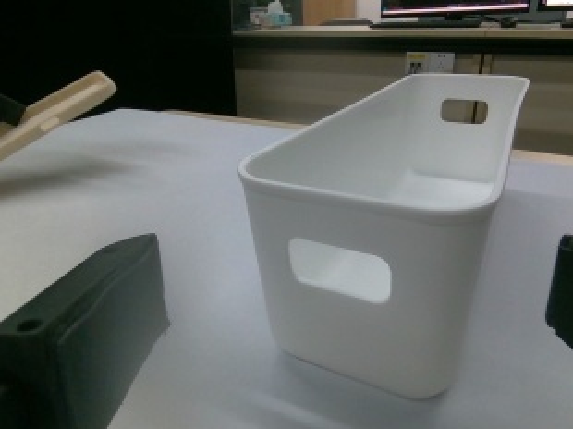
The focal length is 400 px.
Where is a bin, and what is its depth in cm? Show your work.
Location: (389, 230)
Opposite edges: (243, 179), (485, 242)
Span in the image = sqrt((485 - 243)**2 + (242 - 179)**2) = 250 px
True span ~ 8.6 cm
Distance from the camera = focal length * true span / span in the image = 400 * 8.6 / 250 = 13.8 cm
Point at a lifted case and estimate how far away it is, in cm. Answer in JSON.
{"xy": [24, 126], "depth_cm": 38.9}
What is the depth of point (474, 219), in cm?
12.0
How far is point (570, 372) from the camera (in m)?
0.188
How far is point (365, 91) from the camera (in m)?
1.581
